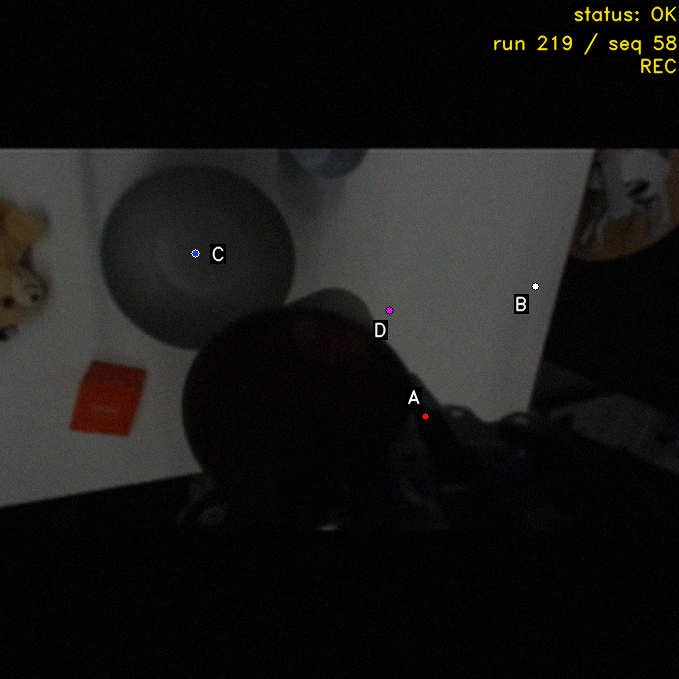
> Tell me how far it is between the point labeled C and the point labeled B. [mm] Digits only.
500
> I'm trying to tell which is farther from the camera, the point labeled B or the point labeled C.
point labeled B
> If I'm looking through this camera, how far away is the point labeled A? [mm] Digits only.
120
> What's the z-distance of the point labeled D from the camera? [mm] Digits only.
505
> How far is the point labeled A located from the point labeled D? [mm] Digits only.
393
